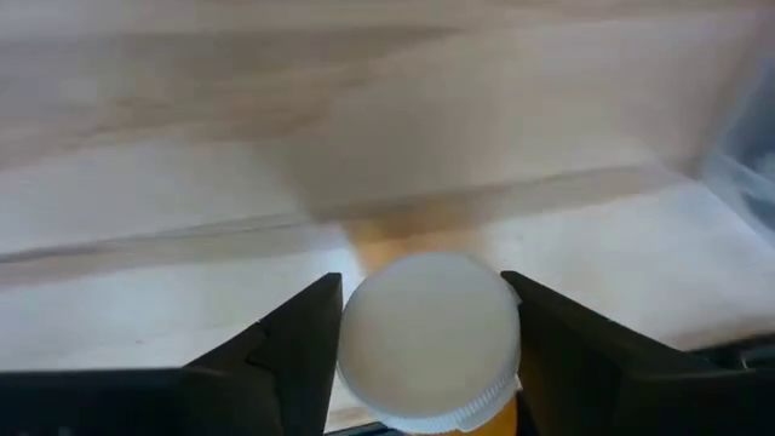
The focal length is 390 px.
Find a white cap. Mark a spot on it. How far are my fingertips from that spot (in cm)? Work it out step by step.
Where the fingertips would meet: at (426, 290), depth ≈ 11.0 cm
White cap: at (429, 337), depth ≈ 9.0 cm
Forward = object depth - fingertip depth = 9.0 - 11.0 = -2.0 cm
Right of the fingertips ≈ -0.1 cm
Down from the fingertips ≈ 0.7 cm
Total distance = sqrt(forward^2 + right^2 + down^2) = sqrt((-2.0)^2 + (-0.1)^2 + 0.7^2) = 2.1 cm
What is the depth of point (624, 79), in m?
0.103
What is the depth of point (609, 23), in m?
0.092
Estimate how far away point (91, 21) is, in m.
0.071
